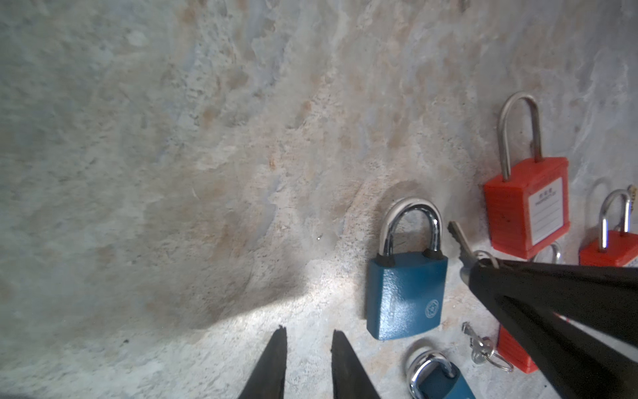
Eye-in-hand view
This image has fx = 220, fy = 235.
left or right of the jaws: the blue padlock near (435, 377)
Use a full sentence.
With the gripper as reference, the blue padlock near (435, 377) sits to the right.

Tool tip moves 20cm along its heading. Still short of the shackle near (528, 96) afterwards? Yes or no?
no

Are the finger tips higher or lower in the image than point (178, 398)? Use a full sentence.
The finger tips are higher in the image.

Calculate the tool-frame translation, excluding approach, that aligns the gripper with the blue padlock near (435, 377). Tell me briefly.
It's 8.9cm right and 7.5cm down.

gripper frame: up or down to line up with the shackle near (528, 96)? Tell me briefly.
Move the gripper up.

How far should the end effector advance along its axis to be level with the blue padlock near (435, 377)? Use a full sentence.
To be level with the blue padlock near (435, 377), the gripper must still advance 2.6cm.

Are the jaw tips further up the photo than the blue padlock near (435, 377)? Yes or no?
Yes.

